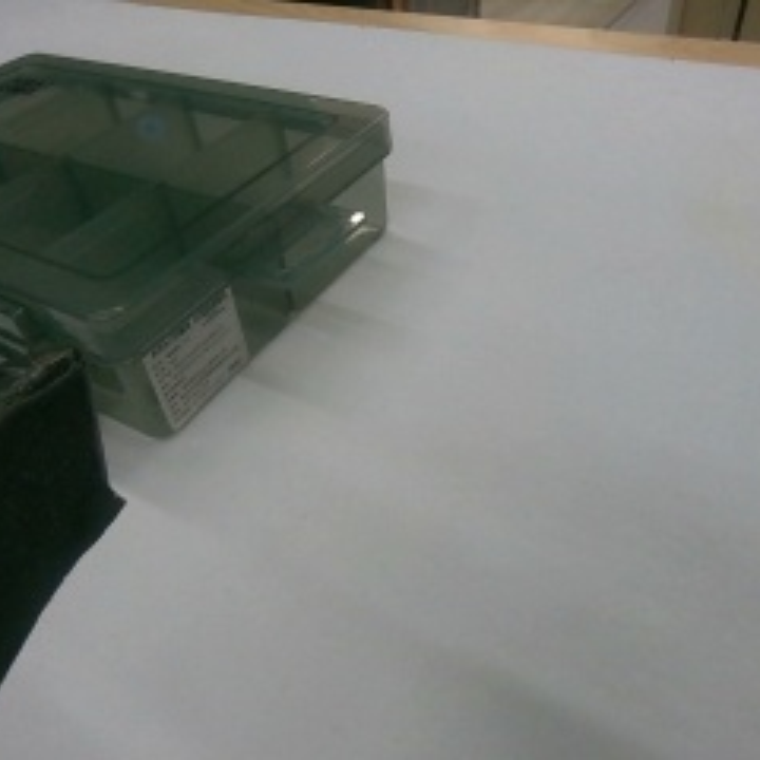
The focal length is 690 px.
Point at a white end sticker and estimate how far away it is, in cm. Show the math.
Pixel: (197, 356)
Opposite edges: (160, 395), (236, 319)
Size in the image = sqrt((236 - 160)**2 + (395 - 319)**2) = 107 px
Actual size ~ 3.2 cm
Distance from the camera = focal length * actual size / size in the image = 690 * 3.2 / 107 = 20.6 cm
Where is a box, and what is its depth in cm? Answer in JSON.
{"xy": [175, 258], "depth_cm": 18.2}
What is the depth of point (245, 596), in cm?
15.7
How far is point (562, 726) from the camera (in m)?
0.131
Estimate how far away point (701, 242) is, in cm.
24.8
